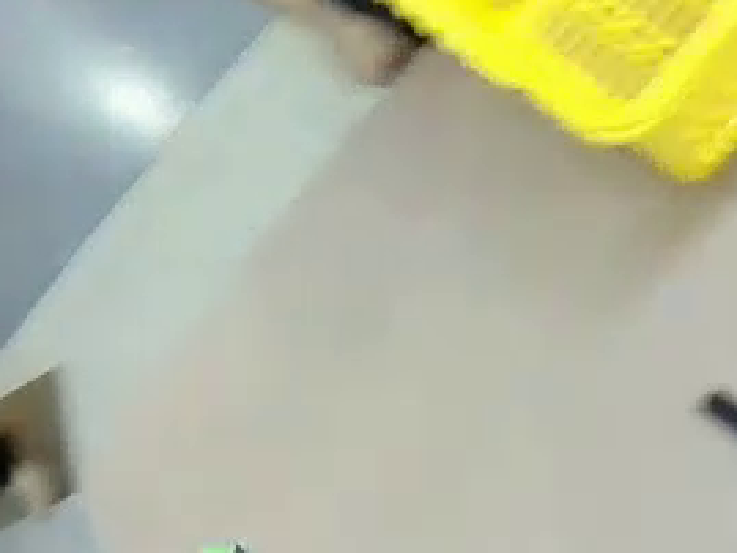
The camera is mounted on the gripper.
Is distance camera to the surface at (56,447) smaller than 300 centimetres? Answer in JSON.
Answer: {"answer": true}
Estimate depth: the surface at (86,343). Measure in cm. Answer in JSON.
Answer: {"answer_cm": 203}
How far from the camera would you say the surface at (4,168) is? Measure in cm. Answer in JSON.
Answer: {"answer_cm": 231}
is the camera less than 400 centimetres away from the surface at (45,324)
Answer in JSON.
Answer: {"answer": true}
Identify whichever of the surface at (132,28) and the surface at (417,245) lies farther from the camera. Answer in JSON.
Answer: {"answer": "surface at (132,28)"}
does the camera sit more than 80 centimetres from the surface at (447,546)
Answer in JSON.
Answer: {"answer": false}
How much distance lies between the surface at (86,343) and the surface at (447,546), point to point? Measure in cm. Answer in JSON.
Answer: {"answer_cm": 156}
